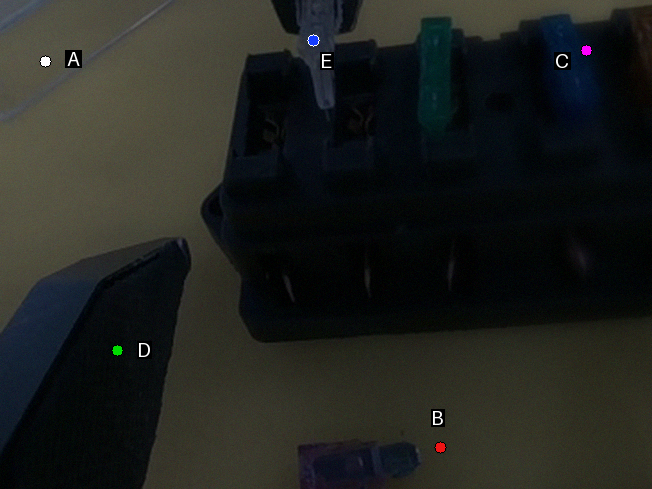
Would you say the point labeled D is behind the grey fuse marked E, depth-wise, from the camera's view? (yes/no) no
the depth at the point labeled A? 7.5 in
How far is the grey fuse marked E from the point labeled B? 2.6 in
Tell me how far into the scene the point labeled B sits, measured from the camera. 4.4 in
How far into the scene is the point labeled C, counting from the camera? 4.5 in
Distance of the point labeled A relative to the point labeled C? 5.6 in
